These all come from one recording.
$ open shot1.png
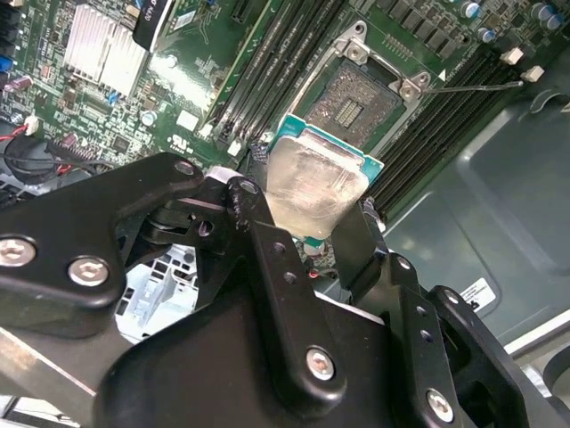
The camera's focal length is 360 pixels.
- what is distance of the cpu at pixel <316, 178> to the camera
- Approximately 142 mm
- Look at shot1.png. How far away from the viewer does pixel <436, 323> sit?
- Approximately 92 mm
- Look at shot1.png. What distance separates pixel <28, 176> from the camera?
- Approximately 266 mm
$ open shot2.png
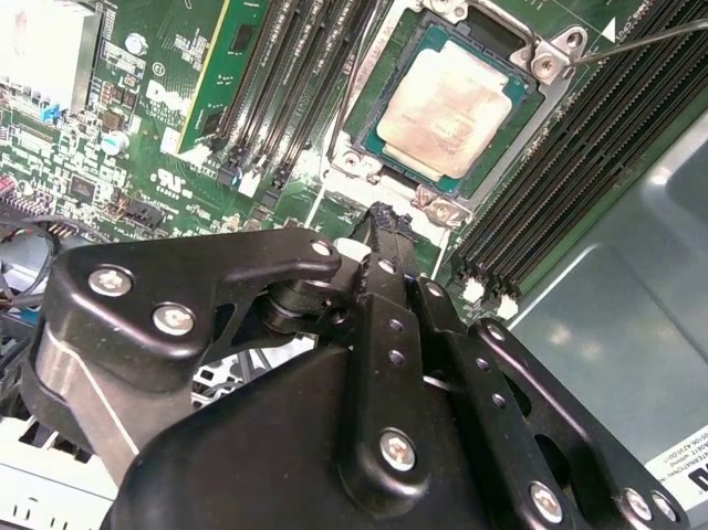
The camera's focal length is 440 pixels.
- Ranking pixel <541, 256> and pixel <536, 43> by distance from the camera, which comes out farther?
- Pixel <541, 256>
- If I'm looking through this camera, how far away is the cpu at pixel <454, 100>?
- Approximately 170 mm
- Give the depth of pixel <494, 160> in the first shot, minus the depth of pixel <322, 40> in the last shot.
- 74 mm
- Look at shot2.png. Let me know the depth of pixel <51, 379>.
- Approximately 70 mm
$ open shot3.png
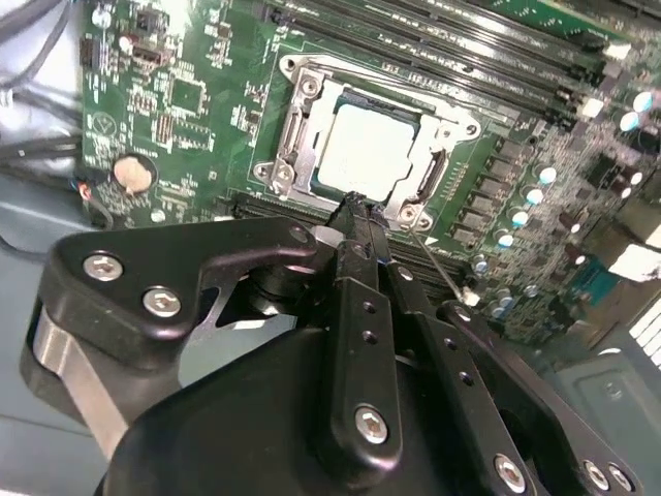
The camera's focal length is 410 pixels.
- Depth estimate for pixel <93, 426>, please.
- Approximately 67 mm
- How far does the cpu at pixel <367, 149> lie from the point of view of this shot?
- Approximately 202 mm
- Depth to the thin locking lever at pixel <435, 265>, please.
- Approximately 243 mm
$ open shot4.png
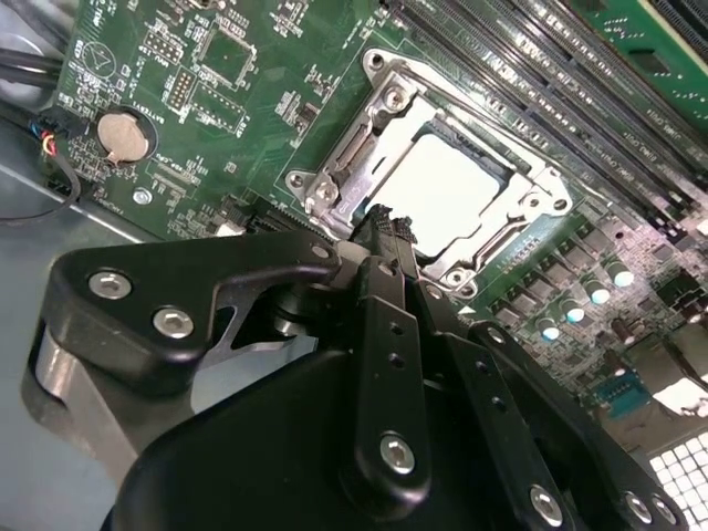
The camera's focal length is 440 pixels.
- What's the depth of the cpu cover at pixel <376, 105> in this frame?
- Approximately 159 mm
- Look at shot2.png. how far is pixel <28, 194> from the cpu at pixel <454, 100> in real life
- Approximately 207 mm
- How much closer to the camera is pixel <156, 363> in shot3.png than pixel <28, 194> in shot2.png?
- 148 mm
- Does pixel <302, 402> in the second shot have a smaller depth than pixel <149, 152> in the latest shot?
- Yes
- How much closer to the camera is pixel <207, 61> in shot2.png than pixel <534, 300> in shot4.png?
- 57 mm
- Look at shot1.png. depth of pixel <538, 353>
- Approximately 165 mm
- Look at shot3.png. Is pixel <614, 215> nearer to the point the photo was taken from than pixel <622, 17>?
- No
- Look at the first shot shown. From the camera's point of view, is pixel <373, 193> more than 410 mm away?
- No
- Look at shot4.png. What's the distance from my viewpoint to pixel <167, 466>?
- Approximately 54 mm
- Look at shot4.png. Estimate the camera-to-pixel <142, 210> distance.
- Approximately 196 mm
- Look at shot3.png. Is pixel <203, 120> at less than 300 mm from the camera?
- Yes
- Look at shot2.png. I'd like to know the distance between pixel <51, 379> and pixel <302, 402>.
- Approximately 40 mm
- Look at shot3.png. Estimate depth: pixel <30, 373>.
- Approximately 77 mm
